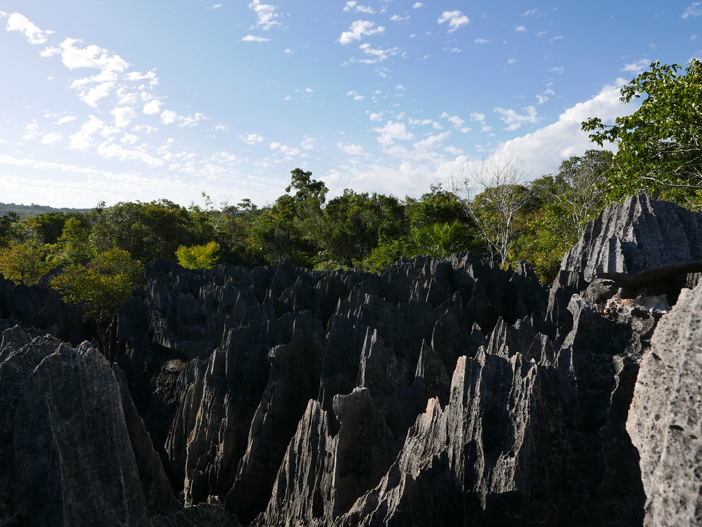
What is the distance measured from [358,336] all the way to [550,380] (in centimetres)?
463

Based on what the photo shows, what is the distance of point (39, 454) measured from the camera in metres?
3.41

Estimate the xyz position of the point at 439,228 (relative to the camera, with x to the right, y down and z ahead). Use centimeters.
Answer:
(526, -209, 2656)

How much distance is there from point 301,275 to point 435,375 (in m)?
11.8

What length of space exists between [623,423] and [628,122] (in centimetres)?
1128

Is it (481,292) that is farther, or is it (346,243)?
(346,243)

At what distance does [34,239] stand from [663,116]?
47641mm

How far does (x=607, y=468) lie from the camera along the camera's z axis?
3.64 metres

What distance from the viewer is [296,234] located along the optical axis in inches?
1524

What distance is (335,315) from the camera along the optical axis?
9367 mm

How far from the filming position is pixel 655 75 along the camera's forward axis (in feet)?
39.3

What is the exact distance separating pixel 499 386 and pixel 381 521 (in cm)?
165

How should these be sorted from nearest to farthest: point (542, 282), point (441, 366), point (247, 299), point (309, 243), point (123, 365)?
point (441, 366)
point (123, 365)
point (247, 299)
point (542, 282)
point (309, 243)

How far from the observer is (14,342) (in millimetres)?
6316

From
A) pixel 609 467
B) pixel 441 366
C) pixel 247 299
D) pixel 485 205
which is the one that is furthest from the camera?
pixel 485 205

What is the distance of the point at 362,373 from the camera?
7309 mm

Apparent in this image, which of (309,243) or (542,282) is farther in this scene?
(309,243)

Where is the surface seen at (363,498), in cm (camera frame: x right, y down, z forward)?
(13, 233, 441)

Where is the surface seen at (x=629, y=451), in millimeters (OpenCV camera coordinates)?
(2262, 1530, 3613)

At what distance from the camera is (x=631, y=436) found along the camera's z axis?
217 cm

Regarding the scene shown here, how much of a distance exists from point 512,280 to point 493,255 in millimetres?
12086

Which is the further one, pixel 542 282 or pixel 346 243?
pixel 346 243

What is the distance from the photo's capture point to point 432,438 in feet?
15.3
